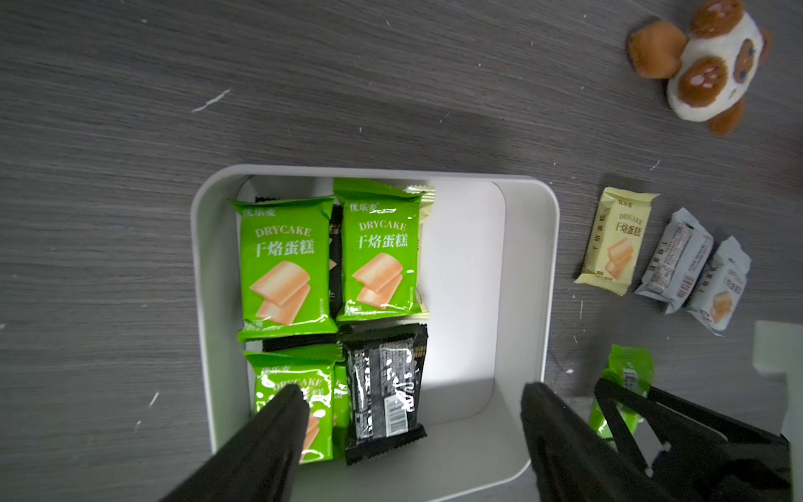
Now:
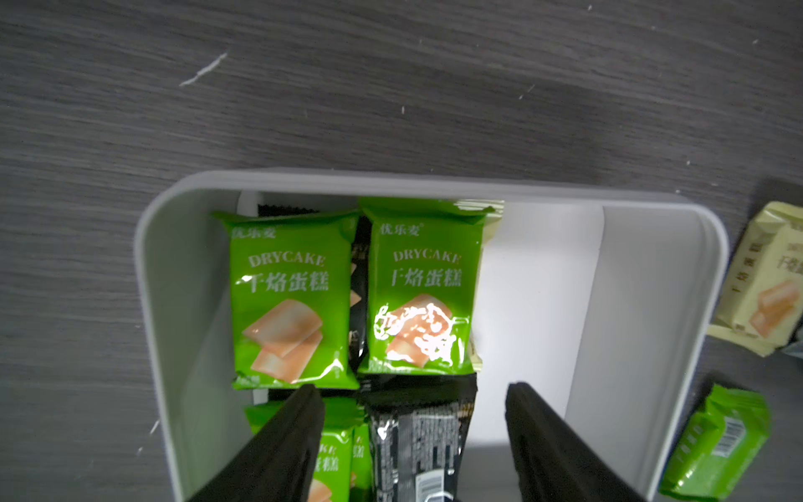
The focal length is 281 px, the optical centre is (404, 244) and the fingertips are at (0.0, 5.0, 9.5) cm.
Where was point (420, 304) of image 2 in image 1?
[380, 261]
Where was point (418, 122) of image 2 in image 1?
[371, 138]
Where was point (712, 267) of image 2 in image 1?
[553, 220]
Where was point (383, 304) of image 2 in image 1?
[353, 262]
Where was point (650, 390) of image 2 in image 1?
[536, 313]
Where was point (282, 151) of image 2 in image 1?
[271, 159]
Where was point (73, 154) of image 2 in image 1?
[98, 164]
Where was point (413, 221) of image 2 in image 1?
[371, 201]
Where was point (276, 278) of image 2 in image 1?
[275, 245]
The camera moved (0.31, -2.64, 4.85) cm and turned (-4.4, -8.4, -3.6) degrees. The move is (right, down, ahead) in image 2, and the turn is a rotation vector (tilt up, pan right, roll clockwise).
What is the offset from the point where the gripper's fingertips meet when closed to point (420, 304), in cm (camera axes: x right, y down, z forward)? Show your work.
Same point in image 1: (380, 261)
Lens distortion: small
Corrected for the turn = (380, 261) rotated by (4.4, 8.4, 3.6) degrees = (421, 239)
Disparity in y = 239 - 304 = -65 px
Pixels from centre = 239 - 244 = -5 px
Depth = (focal length * move down - pixels from centre * move ahead) / disparity = (281 * (-2.64) - (-5) * 4.85) / (-65) = (-741.84 - (-24.25)) / (-65) = -717.59 / (-65) = 11.0 cm
Right of the camera: about 0.6 cm
Down from the camera: about 2.2 cm
From the fingertips = (right, down, depth) - fingertips = (0.6, 2.2, 11.0) - (0.0, 5.0, 9.5) = (0.6, -2.8, 1.5) cm
Is that point where the fingertips would close? no
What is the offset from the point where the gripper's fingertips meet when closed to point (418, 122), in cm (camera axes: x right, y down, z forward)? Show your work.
Same point in image 1: (371, 138)
Lens distortion: small, but non-square pixels can throw off triangulation
Depth: about 12.8 cm
Right of the camera: about 0.6 cm
Down from the camera: about -5.2 cm
From the fingertips = (right, down, depth) - fingertips = (0.6, -5.2, 12.8) - (0.0, 5.0, 9.5) = (0.6, -10.2, 3.3) cm
Is that point where the fingertips would close? no
